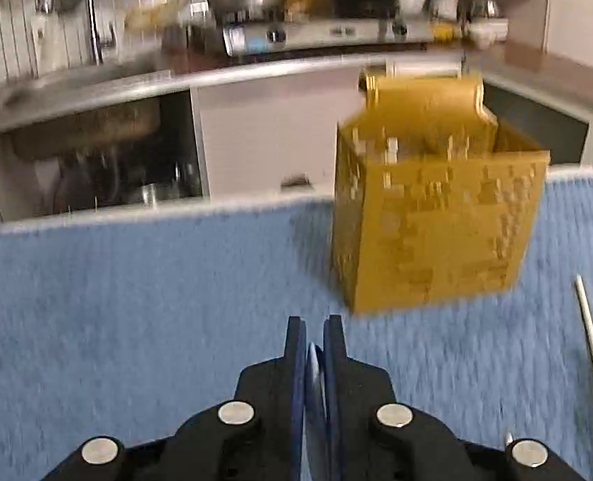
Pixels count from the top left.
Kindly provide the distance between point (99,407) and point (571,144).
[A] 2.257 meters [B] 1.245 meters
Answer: [B]
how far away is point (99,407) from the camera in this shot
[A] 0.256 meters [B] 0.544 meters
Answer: [A]
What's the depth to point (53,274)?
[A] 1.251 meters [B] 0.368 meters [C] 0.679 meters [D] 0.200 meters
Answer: [B]
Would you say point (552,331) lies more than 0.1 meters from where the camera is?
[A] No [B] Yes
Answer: [B]
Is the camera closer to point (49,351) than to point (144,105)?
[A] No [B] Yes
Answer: [B]
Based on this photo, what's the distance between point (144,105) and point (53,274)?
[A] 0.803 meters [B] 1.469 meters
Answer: [A]
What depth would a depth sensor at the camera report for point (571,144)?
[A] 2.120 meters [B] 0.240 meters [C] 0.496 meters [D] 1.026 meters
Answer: [D]
